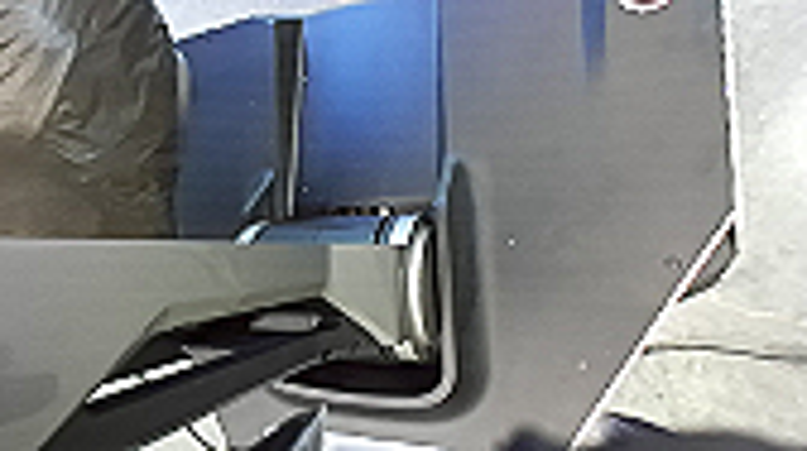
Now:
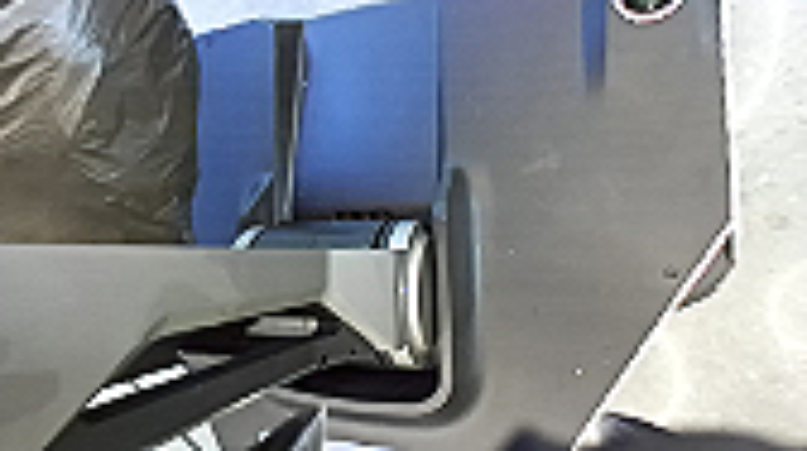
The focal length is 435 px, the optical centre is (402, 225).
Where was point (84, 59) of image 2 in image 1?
[56, 44]
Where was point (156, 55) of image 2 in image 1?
[130, 44]
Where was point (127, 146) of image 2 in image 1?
[103, 128]
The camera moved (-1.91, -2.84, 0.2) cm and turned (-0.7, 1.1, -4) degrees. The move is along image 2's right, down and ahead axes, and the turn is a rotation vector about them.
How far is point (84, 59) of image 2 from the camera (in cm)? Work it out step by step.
Match in image 1: (56, 44)
Lens distortion: small
Corrected for the turn = (56, 44) rotated by (0.7, -1.1, 4) degrees = (54, 10)
Disparity in y = 10 - 59 = -49 px
Pixels from centre = 10 - 225 = -215 px
Depth = (focal length * move down - pixels from centre * move ahead) / disparity = (435 * (-2.84) - (-215) * 0.2) / (-49) = (-1235.4 - (-43)) / (-49) = -1192.4 / (-49) = 24.3 cm
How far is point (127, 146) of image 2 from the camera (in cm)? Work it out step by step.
Match in image 1: (103, 128)
Lens distortion: small
Corrected for the turn = (103, 128) rotated by (0.7, -1.1, 4) degrees = (97, 100)
Disparity in y = 100 - 146 = -46 px
Pixels from centre = 100 - 225 = -125 px
Depth = (focal length * move down - pixels from centre * move ahead) / disparity = (435 * (-2.84) - (-125) * 0.2) / (-46) = (-1235.4 - (-25)) / (-46) = -1210.4 / (-46) = 26.3 cm
